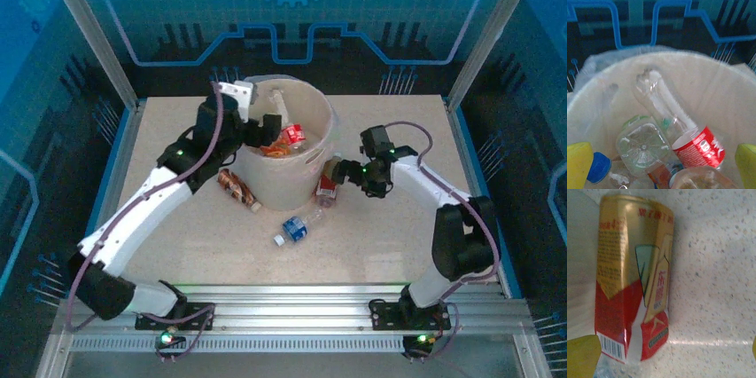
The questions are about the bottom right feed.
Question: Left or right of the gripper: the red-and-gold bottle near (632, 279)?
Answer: That's left.

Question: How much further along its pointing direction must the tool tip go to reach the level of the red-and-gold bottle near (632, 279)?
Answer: Approximately 0.039 metres.

